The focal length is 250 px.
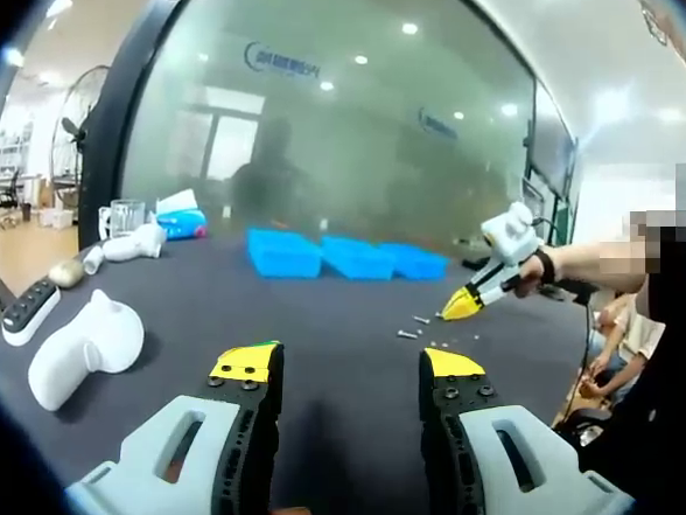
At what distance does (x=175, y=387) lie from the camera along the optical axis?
15.7 cm

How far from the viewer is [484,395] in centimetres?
6.4

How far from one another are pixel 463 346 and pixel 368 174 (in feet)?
1.994

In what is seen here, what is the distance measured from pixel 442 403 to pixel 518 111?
1761mm

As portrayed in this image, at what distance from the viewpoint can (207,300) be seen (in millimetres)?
315

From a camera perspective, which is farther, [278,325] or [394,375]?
[278,325]

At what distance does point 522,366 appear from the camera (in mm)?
236

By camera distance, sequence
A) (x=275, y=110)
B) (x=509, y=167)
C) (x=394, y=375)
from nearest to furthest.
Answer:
1. (x=394, y=375)
2. (x=275, y=110)
3. (x=509, y=167)

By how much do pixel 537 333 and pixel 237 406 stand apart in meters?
0.481

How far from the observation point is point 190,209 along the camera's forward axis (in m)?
0.525

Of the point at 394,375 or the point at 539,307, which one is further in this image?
the point at 539,307

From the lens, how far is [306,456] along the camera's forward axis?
0.409ft

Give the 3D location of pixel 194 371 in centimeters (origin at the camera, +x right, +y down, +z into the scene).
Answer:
(-14.4, 11.0, 18.8)

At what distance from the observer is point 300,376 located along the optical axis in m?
0.222

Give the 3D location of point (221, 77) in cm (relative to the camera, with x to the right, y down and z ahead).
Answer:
(-36.5, -51.3, 51.2)

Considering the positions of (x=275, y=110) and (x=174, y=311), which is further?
(x=275, y=110)

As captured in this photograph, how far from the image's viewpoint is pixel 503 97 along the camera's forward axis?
0.985m

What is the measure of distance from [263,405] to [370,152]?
2.599 ft

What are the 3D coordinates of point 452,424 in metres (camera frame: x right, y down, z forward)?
(0.031, 0.049, 0.055)

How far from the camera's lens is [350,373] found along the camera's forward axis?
0.238 metres

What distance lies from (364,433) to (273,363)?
4.59 inches

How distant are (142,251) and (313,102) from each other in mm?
613

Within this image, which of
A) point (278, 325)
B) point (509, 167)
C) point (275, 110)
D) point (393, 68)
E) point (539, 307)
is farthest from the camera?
point (509, 167)
